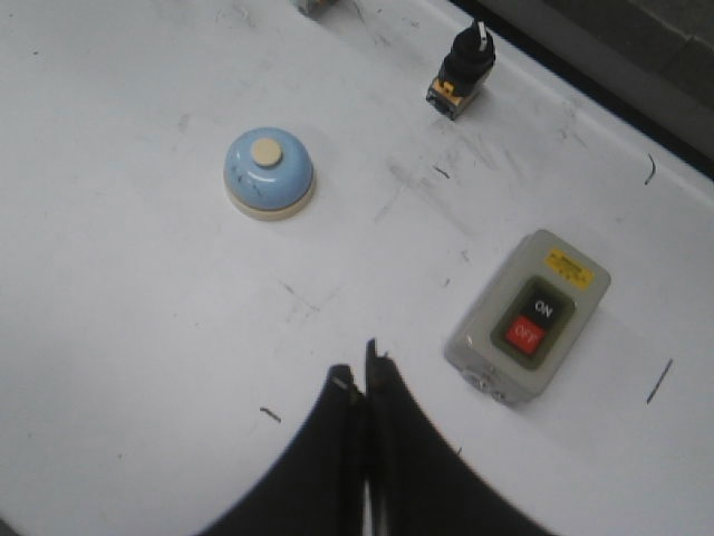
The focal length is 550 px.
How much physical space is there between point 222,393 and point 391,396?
0.27 metres

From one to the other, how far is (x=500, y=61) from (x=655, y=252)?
0.19 meters

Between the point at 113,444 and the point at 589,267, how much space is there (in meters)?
0.30

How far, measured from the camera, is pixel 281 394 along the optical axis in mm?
346

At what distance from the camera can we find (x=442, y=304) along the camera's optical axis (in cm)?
37.6

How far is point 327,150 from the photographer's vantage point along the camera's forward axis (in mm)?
404

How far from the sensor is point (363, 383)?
3.97 inches

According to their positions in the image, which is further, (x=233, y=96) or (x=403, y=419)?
(x=233, y=96)

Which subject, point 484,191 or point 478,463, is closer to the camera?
point 478,463

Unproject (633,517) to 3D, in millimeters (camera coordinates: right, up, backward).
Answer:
(174, -163, -345)

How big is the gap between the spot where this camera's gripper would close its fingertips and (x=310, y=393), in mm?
240

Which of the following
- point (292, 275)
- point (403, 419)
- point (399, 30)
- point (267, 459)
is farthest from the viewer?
point (399, 30)

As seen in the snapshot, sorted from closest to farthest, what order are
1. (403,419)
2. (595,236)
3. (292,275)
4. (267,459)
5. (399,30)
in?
(403,419) < (267,459) < (292,275) < (595,236) < (399,30)

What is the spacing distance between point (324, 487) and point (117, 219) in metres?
0.34

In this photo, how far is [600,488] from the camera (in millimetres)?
348

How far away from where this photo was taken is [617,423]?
0.36 metres

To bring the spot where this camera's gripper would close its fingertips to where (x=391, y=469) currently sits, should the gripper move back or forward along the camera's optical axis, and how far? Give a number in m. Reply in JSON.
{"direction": "back", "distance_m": 0.042}

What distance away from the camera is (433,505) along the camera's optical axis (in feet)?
0.22

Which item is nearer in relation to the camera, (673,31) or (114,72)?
(673,31)

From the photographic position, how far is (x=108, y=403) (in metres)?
0.33

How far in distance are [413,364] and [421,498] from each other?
0.30 meters

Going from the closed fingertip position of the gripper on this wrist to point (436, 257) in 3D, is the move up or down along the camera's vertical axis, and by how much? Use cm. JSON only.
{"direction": "up", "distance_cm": 3.0}

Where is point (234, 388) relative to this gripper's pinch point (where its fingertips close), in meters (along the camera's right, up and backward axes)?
(-0.077, -0.051, -0.228)

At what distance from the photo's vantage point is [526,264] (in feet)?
1.10

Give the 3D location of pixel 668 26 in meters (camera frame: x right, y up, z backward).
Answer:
(0.199, 0.144, -0.350)

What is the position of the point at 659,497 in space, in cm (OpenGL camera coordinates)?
(19.4, -15.3, -35.0)
